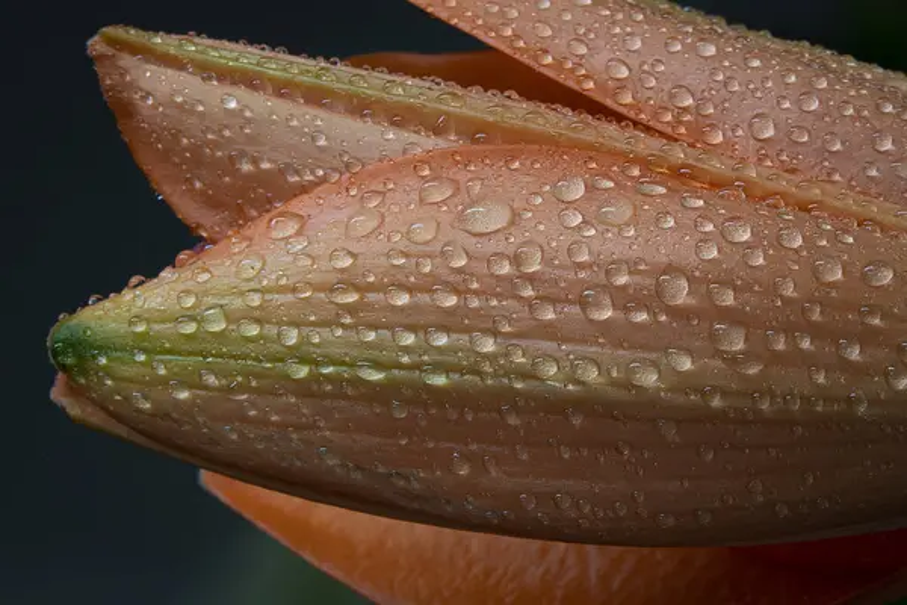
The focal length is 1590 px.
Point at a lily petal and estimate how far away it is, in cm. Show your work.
Pixel: (484, 74)
Edges: (348, 59), (617, 114)
Span in the image = √((617 - 348)² + (114 - 59)²) = 275 px
True span ≈ 1.6 cm
Depth = focal length · true span / span in the image = 1590 · 1.6 / 275 = 9.3 cm
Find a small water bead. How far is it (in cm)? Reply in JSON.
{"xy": [486, 218], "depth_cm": 7.1}
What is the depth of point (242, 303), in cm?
7.0
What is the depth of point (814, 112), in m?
0.082
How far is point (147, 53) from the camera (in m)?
0.083
